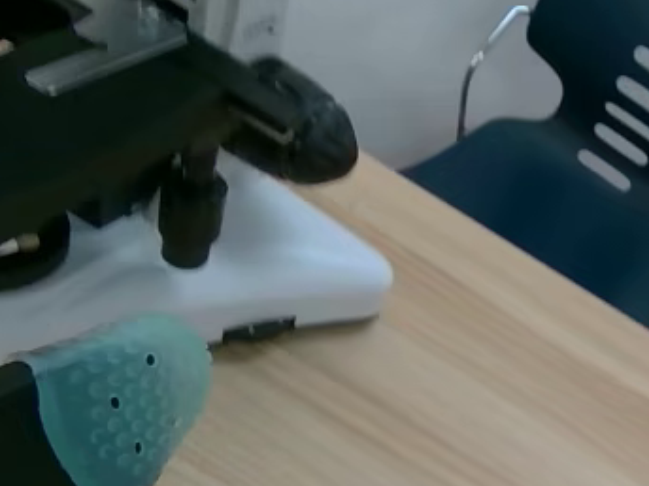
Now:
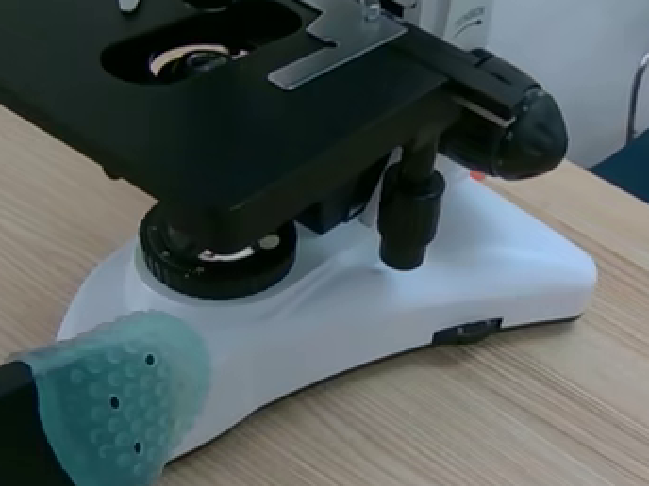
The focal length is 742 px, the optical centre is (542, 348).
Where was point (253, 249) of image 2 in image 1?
[17, 245]
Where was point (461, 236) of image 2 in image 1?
[252, 235]
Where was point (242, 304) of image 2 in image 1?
[9, 297]
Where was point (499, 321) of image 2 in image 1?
[292, 319]
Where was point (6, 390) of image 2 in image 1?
on the gripper
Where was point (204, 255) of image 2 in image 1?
out of view
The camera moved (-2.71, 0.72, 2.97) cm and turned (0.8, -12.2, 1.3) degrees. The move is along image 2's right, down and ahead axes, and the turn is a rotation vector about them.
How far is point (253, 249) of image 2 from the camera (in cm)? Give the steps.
Same point in image 1: (17, 245)
Lens distortion: too large to triangulate
Depth by eye ≈ 31.8 cm
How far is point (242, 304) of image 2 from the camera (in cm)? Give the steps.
Same point in image 1: (9, 297)
Lens distortion: too large to triangulate
Depth by eye ≈ 31.6 cm
